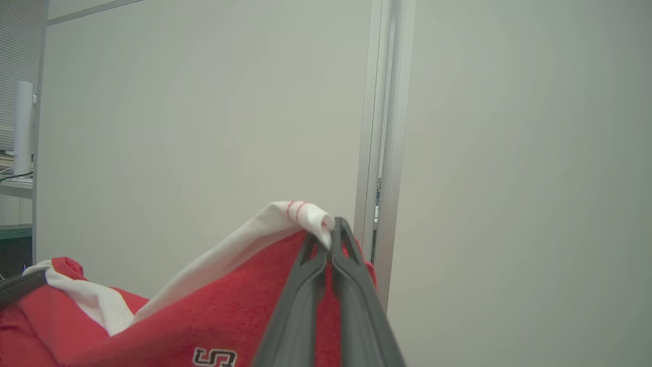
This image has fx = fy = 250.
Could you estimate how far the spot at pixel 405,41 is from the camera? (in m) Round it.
0.40
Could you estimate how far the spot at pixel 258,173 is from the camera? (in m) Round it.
0.50
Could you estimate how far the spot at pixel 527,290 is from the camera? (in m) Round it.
0.38
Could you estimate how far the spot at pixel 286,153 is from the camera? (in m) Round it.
0.48
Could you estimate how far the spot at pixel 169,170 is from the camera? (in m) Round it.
0.55
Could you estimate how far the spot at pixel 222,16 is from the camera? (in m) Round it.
0.49
